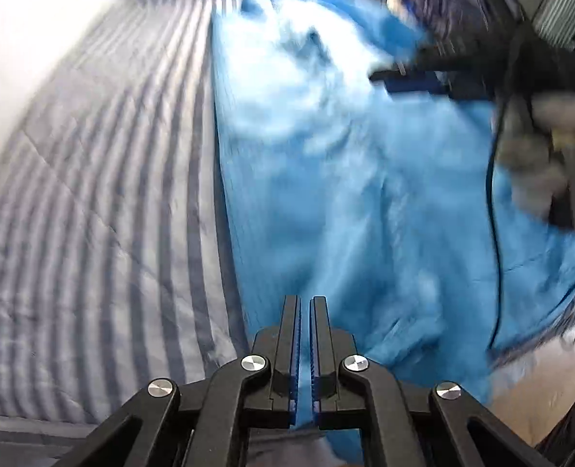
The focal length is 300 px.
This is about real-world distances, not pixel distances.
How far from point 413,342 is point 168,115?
29.9 centimetres

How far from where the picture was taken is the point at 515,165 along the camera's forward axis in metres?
0.145

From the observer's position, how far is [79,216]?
0.640ft

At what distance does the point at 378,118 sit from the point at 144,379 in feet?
1.141

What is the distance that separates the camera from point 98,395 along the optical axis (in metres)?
0.135

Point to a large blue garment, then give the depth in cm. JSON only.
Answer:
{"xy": [351, 194], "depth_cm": 24.8}

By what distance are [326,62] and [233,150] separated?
0.234 meters

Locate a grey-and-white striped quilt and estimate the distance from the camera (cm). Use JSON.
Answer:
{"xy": [99, 194], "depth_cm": 20.9}

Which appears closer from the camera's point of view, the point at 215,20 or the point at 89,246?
the point at 89,246

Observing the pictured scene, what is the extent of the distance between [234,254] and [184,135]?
0.130 metres

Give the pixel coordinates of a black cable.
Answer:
(493, 213)

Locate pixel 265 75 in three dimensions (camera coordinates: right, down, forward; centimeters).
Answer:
(-3.0, -20.2, 33.6)

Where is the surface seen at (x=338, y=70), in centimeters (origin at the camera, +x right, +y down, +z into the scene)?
(7.1, -23.6, 37.3)

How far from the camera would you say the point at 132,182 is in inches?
8.66

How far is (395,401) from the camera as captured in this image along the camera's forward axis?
0.060m

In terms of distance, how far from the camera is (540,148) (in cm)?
12.8

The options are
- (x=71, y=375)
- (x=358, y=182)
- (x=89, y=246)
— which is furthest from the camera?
(x=358, y=182)

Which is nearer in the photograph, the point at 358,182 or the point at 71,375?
the point at 71,375

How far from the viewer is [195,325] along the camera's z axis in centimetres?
17.3

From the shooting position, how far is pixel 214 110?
0.924 feet
